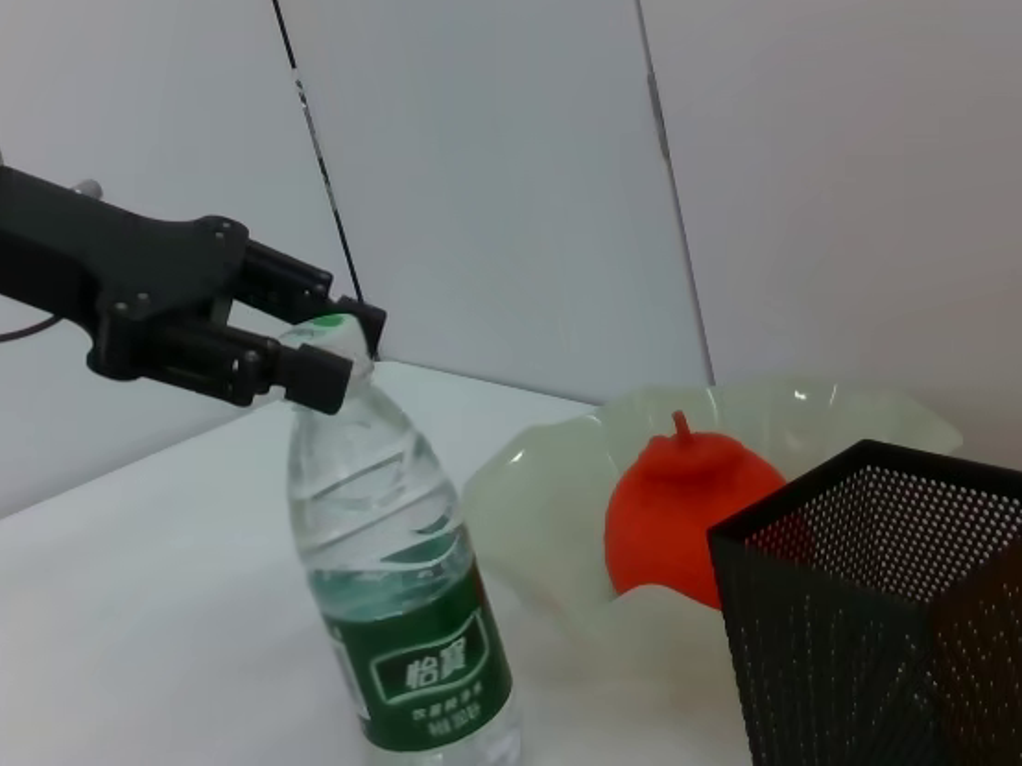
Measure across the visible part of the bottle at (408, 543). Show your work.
Physical span ≈ 5.8 cm
Opposite edges: (307, 575), (466, 526)
Span in pixels = sqrt((466 - 307)^2 + (575 - 526)^2) = 166 px
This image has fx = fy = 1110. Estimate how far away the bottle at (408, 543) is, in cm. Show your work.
Distance = focal length * physical span / span in pixels = 1110 * 5.8 / 166 = 38.8 cm
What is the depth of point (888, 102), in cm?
49.1
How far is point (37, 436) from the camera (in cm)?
85.6
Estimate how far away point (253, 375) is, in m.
0.344
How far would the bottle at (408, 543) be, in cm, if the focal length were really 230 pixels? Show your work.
Distance = focal length * physical span / span in pixels = 230 * 5.8 / 166 = 8.0 cm
